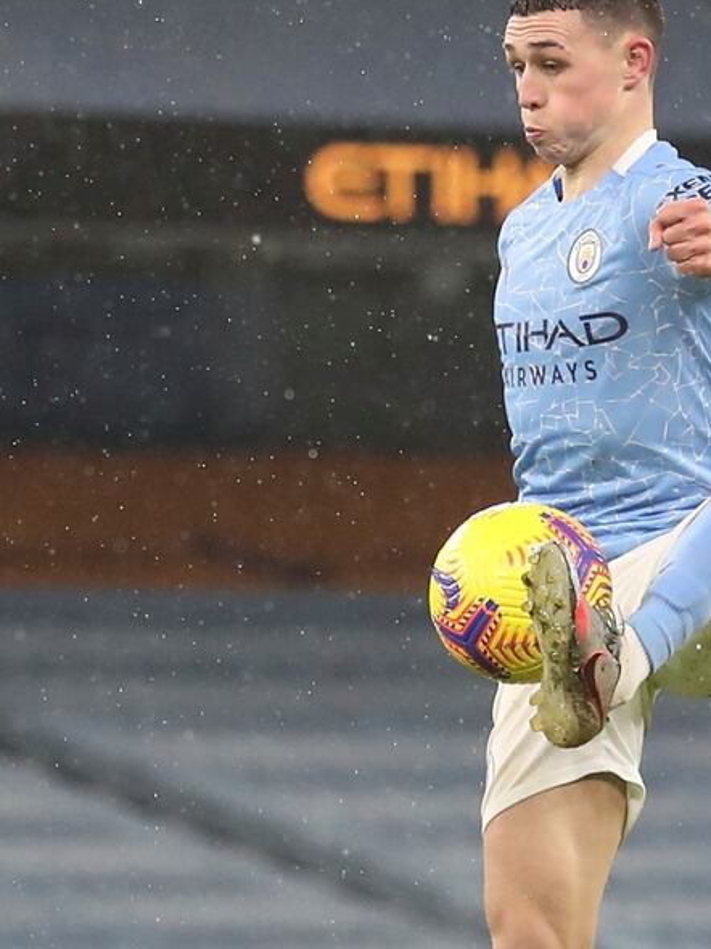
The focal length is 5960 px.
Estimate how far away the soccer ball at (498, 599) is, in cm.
908.6
